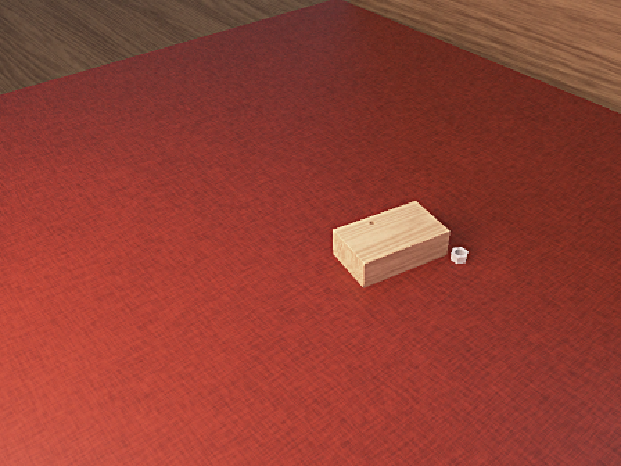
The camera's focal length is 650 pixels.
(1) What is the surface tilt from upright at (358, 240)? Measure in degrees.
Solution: 90°.
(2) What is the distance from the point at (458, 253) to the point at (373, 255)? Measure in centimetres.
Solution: 10.3 centimetres.
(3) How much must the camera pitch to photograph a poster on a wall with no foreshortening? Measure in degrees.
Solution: 38°.
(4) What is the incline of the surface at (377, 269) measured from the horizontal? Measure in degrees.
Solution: 90°.
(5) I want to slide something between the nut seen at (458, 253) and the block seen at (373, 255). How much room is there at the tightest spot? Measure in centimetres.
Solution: 0.5 centimetres.
